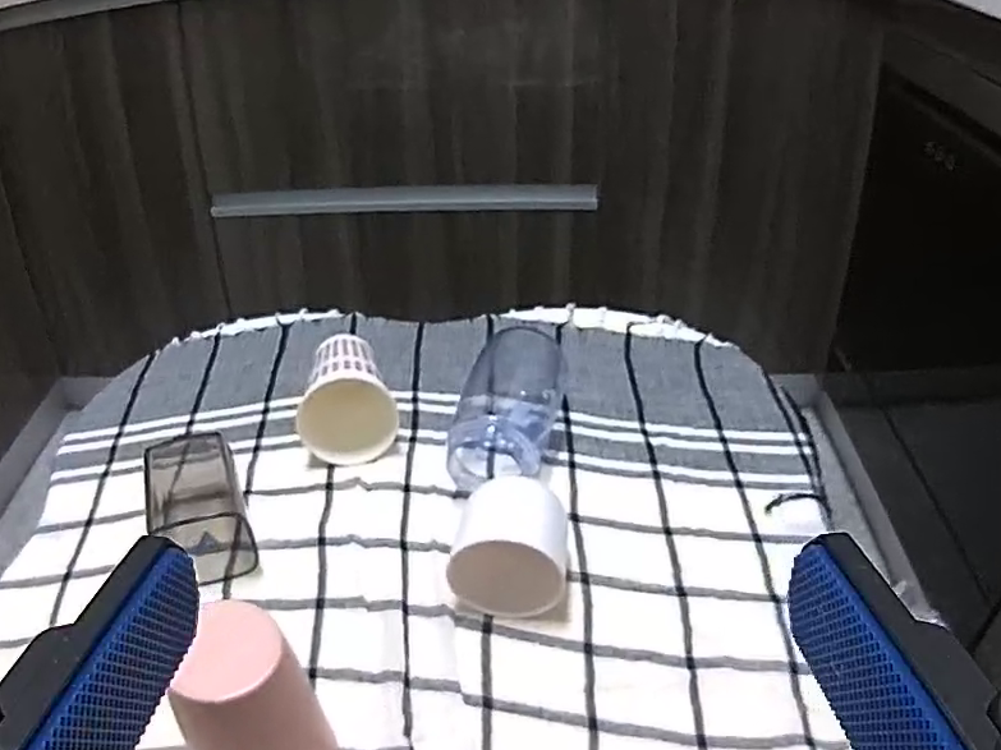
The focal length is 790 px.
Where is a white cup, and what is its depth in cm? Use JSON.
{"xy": [505, 564], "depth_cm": 42.5}
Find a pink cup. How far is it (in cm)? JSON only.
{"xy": [257, 731], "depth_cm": 29.4}
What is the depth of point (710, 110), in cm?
106.8
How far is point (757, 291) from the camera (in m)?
1.214
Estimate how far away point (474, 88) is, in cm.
106.5
